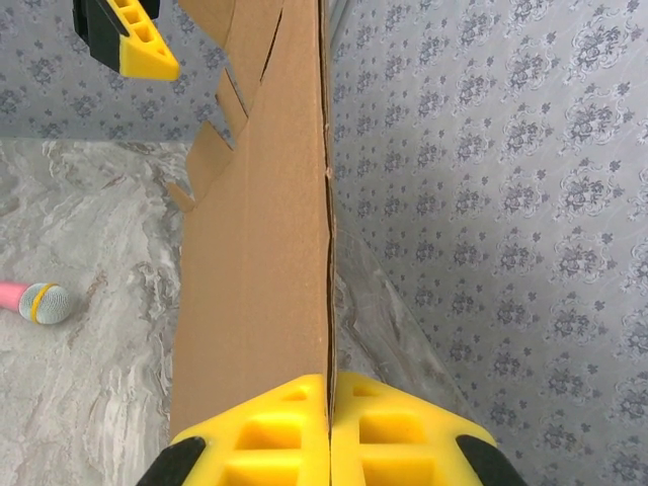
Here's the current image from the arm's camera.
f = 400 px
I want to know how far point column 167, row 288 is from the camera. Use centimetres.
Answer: about 60.2 centimetres
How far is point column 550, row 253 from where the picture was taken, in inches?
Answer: about 21.3 inches
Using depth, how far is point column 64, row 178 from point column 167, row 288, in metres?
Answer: about 0.276 metres
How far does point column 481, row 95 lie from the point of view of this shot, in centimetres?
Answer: about 59.9 centimetres
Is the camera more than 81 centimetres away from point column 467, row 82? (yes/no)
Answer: no
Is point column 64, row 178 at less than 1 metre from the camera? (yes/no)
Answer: yes
